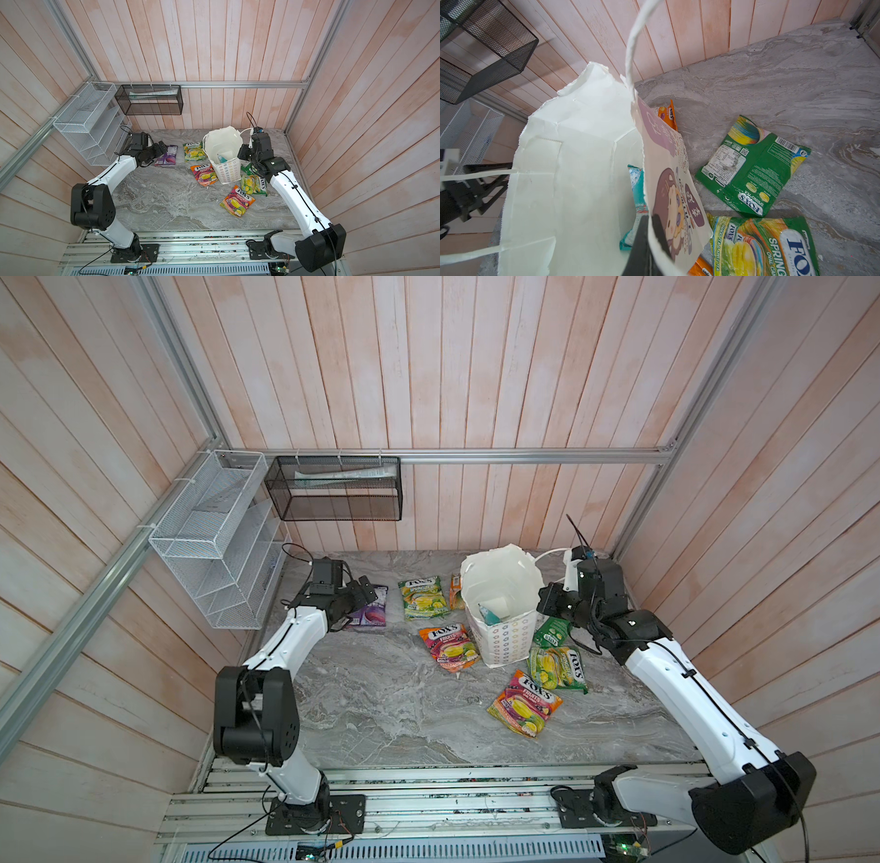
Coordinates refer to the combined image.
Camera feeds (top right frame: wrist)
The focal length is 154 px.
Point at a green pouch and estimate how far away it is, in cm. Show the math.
Pixel: (754, 165)
Endpoints: (724, 202), (774, 133)
Span in pixels = √((774 - 724)² + (202 - 133)²) = 85 px
Physical span ≈ 16.1 cm
Depth = focal length × physical span / span in pixels = 154 × 16.1 / 85 = 29.2 cm
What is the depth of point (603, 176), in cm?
29.1
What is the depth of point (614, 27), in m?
0.421
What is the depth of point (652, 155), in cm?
10.8
